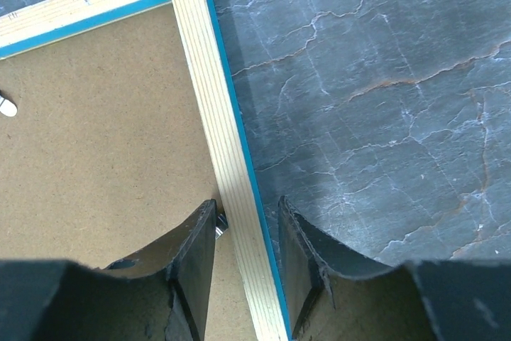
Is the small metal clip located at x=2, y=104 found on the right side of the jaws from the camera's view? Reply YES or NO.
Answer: NO
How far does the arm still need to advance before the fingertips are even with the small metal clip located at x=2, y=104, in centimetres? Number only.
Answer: 4.9
